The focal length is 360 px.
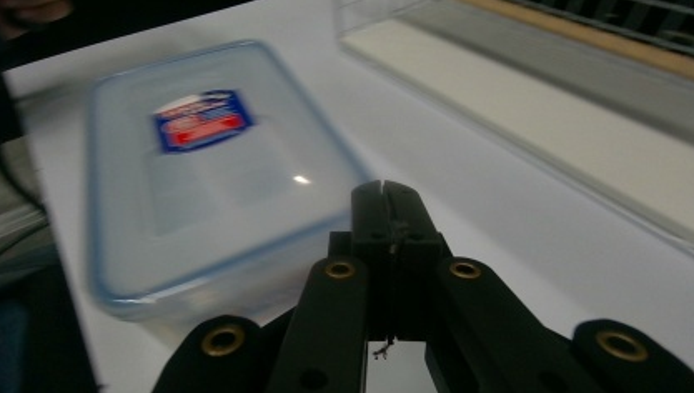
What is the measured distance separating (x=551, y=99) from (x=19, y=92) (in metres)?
0.51

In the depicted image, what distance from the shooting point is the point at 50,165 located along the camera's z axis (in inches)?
11.27

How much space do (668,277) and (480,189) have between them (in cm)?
11.3

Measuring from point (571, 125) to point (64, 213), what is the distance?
1.230 feet

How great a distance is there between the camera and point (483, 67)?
336 millimetres

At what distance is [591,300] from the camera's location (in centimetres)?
19.5

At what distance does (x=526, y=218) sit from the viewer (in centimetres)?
23.3

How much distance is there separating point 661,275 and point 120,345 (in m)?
0.30

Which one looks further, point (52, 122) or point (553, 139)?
point (52, 122)

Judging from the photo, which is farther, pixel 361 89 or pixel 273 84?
pixel 361 89

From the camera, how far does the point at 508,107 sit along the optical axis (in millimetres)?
293

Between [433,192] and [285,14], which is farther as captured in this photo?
[285,14]

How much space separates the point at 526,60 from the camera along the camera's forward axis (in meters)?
0.34

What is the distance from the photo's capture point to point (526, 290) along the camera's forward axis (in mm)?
201

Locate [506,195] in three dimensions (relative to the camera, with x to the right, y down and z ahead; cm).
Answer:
(10.9, -0.1, 24.8)

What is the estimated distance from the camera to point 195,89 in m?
0.23

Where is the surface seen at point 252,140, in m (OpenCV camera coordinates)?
(-0.052, -0.031, 0.198)

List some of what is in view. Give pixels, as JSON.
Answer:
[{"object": "lidded box", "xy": [210, 164]}]
